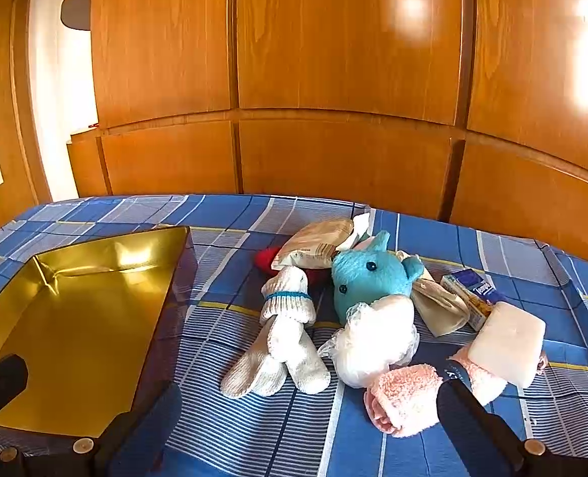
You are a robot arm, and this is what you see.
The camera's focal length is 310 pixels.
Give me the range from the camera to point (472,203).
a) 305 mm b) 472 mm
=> b
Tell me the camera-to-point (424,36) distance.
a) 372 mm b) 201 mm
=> a
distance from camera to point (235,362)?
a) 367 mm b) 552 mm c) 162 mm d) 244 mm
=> d
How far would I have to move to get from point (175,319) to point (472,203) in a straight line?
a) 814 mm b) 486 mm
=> b
